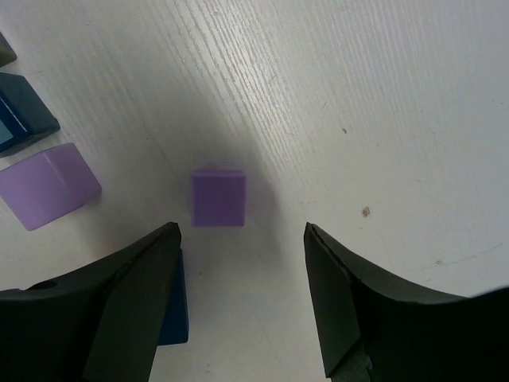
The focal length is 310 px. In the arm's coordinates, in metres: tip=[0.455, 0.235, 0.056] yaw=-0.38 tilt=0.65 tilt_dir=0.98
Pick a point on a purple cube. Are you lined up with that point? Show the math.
Purple cube: pixel (218, 189)
Going straight down, the gripper lands at: (236, 213)
Offset right in the picture ≈ -0.010 m
Offset up in the picture ≈ 0.014 m
Picture right, in the arm's axes = (cos(yaw), sin(yaw)) = (cos(-0.38), sin(-0.38)) = (0.929, -0.371)
Picture up, in the arm's axes = (-sin(yaw), cos(yaw)) = (0.371, 0.929)
Move = offset right * picture right + offset up * picture up = -0.010 * (0.929, -0.371) + 0.014 * (0.371, 0.929) = (-0.004, 0.017) m
New position = tip + move = (0.455, 0.235) + (-0.004, 0.017) = (0.451, 0.252) m
Length of the move = sqrt((-0.004)^2 + 0.017^2) = 0.017 m
Lined up (within 0.02 m)? 0.017 < 0.02, so yes
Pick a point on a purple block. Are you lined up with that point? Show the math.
Purple block: pixel (52, 183)
Going straight down, the gripper lands at: (236, 213)
Offset right in the picture ≈ -0.086 m
Offset up in the picture ≈ 0.024 m
Picture right, in the arm's axes = (cos(yaw), sin(yaw)) = (cos(-0.38), sin(-0.38)) = (0.929, -0.371)
Picture up, in the arm's axes = (-sin(yaw), cos(yaw)) = (0.371, 0.929)
Move = offset right * picture right + offset up * picture up = -0.086 * (0.929, -0.371) + 0.024 * (0.371, 0.929) = (-0.071, 0.054) m
New position = tip + move = (0.455, 0.235) + (-0.071, 0.054) = (0.384, 0.289) m
Length of the move = sqrt((-0.071)^2 + 0.054^2) = 0.089 m
Lined up (within 0.02 m)? 0.089 >= 0.02, so no
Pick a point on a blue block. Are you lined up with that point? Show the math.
Blue block: pixel (176, 324)
Going straight down, the gripper lands at: (236, 213)
Offset right in the picture ≈ -0.038 m
Offset up in the picture ≈ -0.070 m
Picture right, in the arm's axes = (cos(yaw), sin(yaw)) = (cos(-0.38), sin(-0.38)) = (0.929, -0.371)
Picture up, in the arm's axes = (-sin(yaw), cos(yaw)) = (0.371, 0.929)
Move = offset right * picture right + offset up * picture up = -0.038 * (0.929, -0.371) + (-0.070) * (0.371, 0.929) = (-0.061, -0.051) m
New position = tip + move = (0.455, 0.235) + (-0.061, -0.051) = (0.394, 0.184) m
Length of the move = sqrt((-0.061)^2 + (-0.051)^2) = 0.080 m
Lined up (within 0.02 m)? 0.080 >= 0.02, so no
